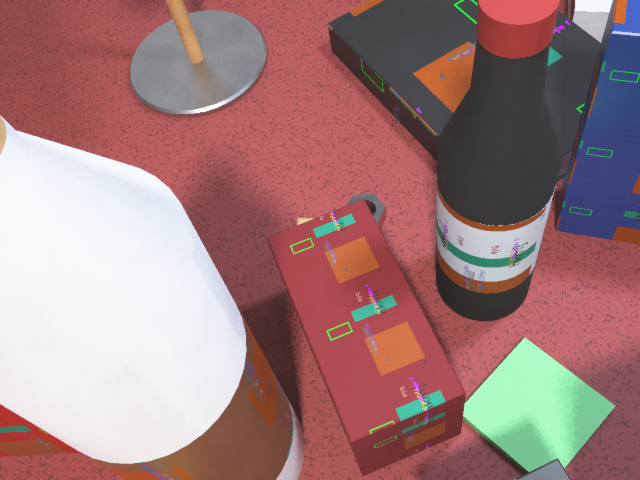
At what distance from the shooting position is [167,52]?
1.979ft

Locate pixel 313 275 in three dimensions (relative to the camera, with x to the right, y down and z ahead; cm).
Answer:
(-0.4, 2.0, 39.6)

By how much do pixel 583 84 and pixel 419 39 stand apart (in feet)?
0.41

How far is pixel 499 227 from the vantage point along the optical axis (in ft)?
1.15

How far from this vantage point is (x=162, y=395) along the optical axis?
0.23 meters

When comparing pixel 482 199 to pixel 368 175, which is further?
pixel 368 175

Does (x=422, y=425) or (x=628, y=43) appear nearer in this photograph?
(x=628, y=43)

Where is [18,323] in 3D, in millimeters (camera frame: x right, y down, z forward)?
(-82, 23, 193)

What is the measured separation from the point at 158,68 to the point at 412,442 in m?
0.38

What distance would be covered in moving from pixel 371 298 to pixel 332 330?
0.03 meters

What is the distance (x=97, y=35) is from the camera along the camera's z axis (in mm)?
639

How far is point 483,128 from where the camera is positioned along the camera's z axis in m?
0.31

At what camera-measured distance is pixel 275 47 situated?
0.60 metres

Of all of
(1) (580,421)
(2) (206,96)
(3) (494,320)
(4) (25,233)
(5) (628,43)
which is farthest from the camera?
(2) (206,96)

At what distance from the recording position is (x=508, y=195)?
1.079 feet

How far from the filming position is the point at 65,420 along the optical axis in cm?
22.4

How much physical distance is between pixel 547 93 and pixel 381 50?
128 mm
